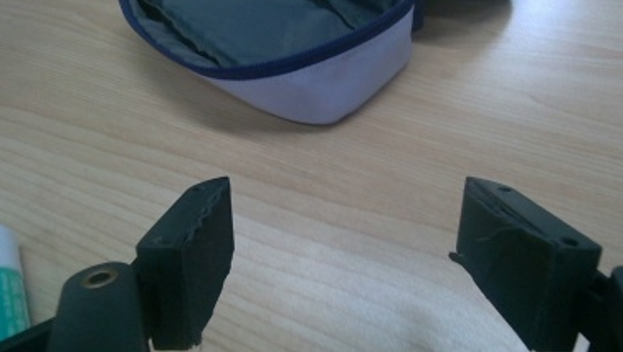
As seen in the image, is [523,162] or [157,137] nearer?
[523,162]

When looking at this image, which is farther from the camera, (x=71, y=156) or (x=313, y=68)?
(x=71, y=156)

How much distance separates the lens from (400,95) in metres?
0.208

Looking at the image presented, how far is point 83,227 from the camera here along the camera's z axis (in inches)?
7.02

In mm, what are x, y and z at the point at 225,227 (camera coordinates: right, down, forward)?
(-21, 13, 89)

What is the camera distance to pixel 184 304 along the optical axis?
68mm

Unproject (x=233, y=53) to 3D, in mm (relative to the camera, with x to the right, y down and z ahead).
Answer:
(-50, -78, 231)

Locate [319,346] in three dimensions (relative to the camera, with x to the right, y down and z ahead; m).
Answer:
(0.003, 0.065, 0.135)

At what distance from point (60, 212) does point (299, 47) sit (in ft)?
0.547

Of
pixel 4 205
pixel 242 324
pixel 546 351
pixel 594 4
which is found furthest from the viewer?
pixel 594 4

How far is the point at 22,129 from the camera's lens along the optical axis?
0.748 feet

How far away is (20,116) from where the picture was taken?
23.6 centimetres

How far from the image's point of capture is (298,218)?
16.8cm

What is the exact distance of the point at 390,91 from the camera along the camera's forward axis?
211 millimetres

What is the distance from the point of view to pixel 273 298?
0.148 metres

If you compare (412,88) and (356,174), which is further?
(412,88)

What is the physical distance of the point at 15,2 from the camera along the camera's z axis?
33.5 centimetres

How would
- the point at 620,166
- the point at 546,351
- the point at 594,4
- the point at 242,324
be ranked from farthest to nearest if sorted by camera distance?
the point at 594,4 > the point at 620,166 > the point at 242,324 > the point at 546,351

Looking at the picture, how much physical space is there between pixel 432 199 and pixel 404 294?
4.8 cm

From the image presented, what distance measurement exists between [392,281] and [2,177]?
0.221 metres

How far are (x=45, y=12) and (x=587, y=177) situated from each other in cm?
42.0

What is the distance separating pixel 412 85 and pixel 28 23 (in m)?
0.325

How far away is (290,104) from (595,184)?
0.487 ft
